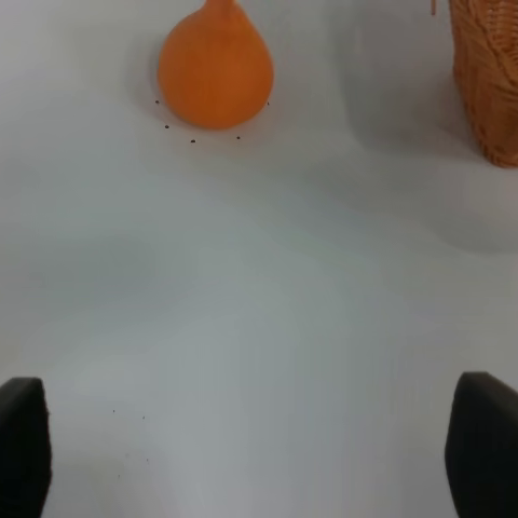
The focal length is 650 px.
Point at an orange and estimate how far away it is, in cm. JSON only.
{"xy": [214, 67], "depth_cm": 43.9}
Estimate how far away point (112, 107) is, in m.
0.49
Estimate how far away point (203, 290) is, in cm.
41.2
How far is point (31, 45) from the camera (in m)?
0.51
